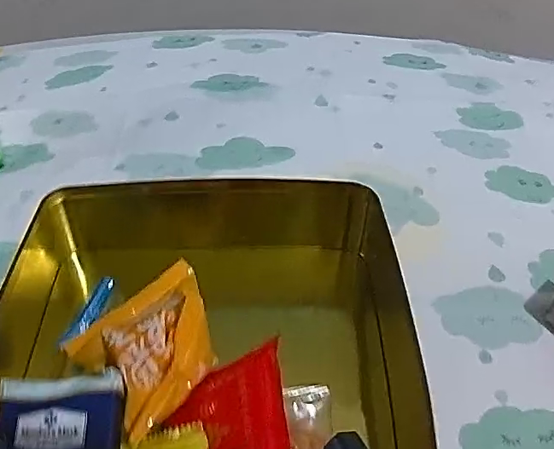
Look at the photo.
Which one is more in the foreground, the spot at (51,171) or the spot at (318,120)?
spot at (51,171)
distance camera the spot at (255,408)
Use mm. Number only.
187
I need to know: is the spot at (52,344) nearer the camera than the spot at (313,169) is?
yes
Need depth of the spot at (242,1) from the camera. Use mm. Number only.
1148
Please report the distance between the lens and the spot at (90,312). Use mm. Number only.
240
